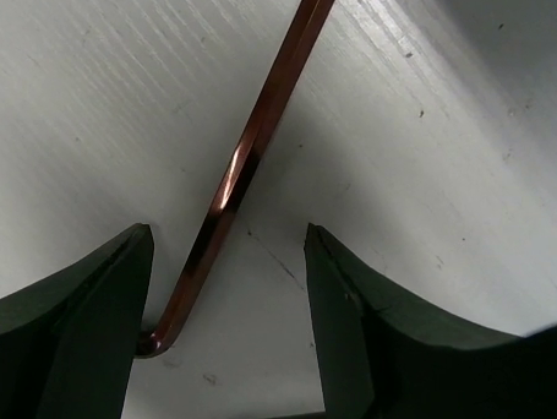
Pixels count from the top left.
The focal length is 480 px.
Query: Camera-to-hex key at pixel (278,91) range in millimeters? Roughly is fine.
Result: 131 millimetres
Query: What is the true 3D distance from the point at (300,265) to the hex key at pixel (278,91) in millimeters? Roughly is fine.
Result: 56 millimetres
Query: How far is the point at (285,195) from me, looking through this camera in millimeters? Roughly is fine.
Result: 147 millimetres
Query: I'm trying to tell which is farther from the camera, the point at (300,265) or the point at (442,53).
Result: The point at (300,265)
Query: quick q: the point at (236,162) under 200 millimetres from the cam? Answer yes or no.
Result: Yes
